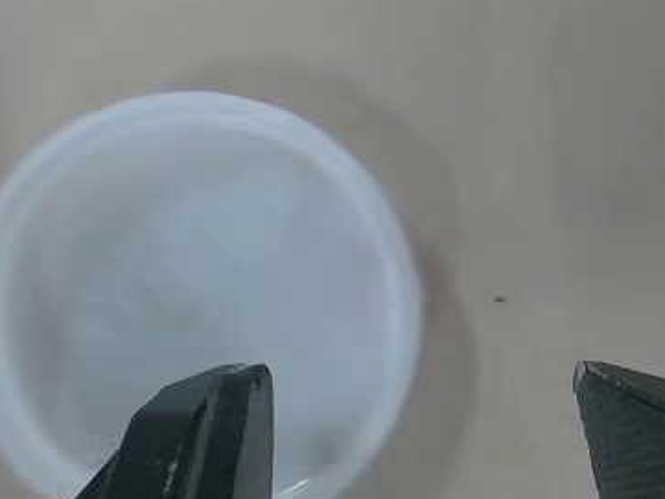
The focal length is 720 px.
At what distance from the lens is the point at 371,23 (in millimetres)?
121

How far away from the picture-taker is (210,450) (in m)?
0.070

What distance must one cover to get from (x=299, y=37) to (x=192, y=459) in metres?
0.076

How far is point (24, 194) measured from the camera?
0.385ft

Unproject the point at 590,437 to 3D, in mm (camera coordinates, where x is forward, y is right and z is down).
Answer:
(102, 38, 27)

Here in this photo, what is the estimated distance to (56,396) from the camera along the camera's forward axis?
0.114 metres

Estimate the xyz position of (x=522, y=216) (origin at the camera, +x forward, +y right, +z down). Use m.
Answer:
(0.118, 0.031, -0.005)

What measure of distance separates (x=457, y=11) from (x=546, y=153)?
0.090 ft

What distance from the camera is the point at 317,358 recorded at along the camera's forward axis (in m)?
0.115

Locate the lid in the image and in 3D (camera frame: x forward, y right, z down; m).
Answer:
[188,290], at (0.118, -0.023, 0.007)

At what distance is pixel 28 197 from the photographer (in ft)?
0.385

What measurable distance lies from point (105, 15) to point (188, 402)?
0.073 meters

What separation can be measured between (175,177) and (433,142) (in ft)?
0.138

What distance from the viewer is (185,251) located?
118mm

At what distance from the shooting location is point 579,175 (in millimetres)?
119
